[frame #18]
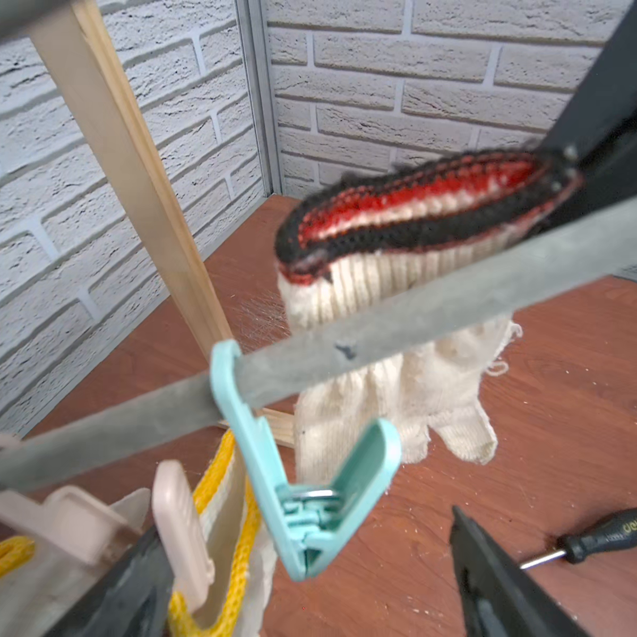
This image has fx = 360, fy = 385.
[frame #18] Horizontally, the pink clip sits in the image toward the left.
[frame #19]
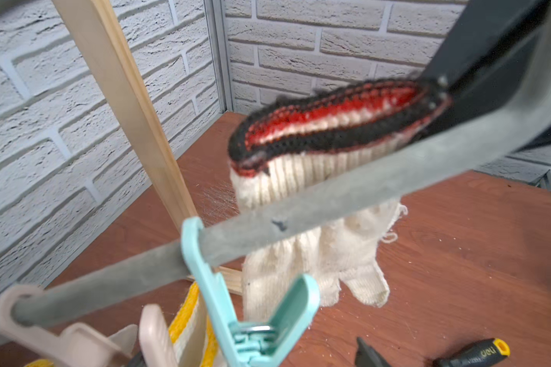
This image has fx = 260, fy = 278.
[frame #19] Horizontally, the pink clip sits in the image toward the left.
